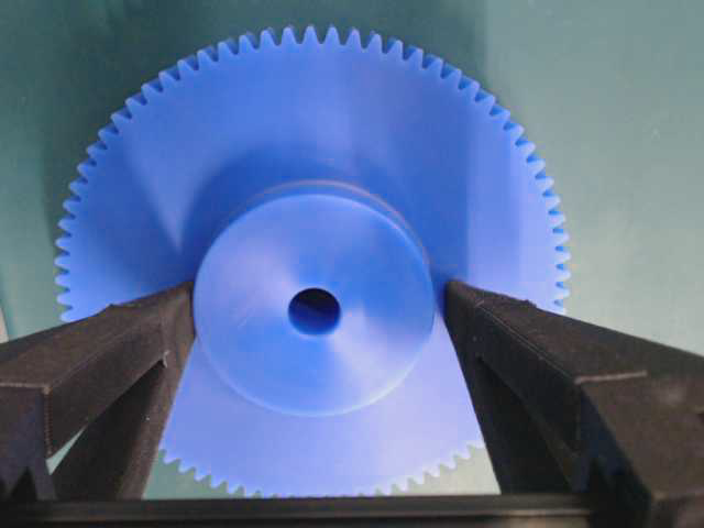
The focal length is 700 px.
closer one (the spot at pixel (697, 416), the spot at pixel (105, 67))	The spot at pixel (697, 416).
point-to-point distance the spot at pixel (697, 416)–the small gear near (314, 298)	3.9 inches.
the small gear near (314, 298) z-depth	6.7 inches.
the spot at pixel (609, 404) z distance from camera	3.6 inches.
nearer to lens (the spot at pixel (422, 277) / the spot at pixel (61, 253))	The spot at pixel (422, 277).
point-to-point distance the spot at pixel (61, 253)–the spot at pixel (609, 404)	5.6 inches.
